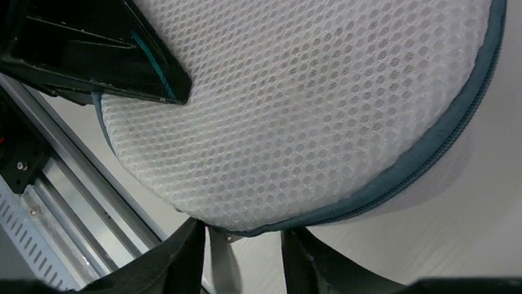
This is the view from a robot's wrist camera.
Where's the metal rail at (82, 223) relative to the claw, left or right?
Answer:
Left.
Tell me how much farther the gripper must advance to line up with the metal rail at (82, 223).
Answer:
11.4 centimeters.
